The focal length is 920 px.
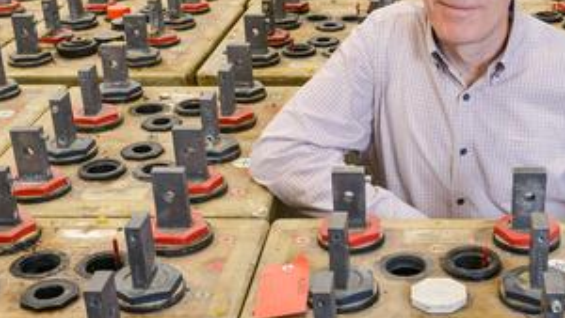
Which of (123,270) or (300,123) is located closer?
(123,270)

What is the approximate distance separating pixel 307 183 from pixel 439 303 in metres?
0.68

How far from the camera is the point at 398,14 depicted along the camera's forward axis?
2.44m

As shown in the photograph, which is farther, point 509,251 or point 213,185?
point 213,185

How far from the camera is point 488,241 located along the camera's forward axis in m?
1.81

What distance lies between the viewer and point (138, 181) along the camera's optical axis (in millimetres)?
2227

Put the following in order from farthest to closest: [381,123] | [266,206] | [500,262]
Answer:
[381,123]
[266,206]
[500,262]

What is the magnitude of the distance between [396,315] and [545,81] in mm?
966

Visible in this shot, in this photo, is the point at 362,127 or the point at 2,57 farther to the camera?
the point at 2,57

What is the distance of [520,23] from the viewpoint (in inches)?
90.6

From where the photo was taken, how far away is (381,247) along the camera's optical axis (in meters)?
1.82

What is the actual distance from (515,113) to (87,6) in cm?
199

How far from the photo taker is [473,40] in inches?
88.3

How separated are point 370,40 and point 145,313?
3.54 ft

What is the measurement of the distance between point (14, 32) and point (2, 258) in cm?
162

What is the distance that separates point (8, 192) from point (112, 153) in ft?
1.58

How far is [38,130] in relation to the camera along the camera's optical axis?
213cm

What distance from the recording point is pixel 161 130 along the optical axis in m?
2.50

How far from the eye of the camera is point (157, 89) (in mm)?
2832

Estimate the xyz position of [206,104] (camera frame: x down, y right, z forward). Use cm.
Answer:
(-14, -19, 232)

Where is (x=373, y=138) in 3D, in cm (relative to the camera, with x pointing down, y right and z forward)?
(-6, 26, 258)

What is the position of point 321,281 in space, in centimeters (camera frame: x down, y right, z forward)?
(19, 6, 144)

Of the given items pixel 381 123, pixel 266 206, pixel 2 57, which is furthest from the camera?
pixel 2 57
